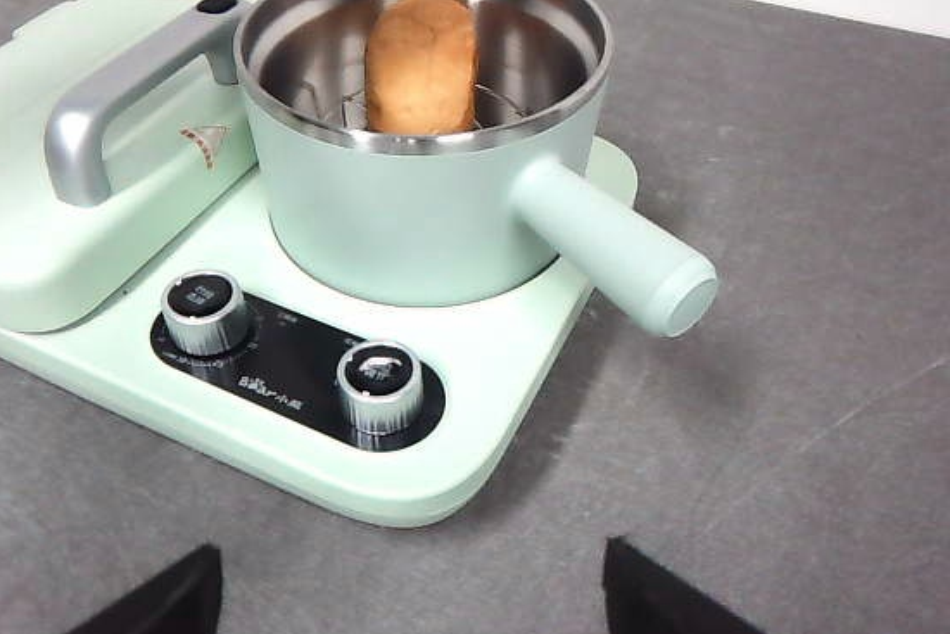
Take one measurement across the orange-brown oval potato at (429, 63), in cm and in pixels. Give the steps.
Actual size ≈ 4.7 cm
Edge pixels: (367, 63), (477, 63)
Size in pixels = 477 − 367 = 110 px
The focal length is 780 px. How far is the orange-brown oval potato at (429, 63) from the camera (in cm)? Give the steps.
Depth = focal length × actual size ÷ size in pixels = 780 × 4.7 ÷ 110 = 33.3 cm
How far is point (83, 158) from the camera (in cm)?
32.7
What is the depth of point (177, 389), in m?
0.32
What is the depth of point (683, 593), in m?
0.10
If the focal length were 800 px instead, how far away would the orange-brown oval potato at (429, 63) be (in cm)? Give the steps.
Depth = focal length × actual size ÷ size in pixels = 800 × 4.7 ÷ 110 = 34.2 cm
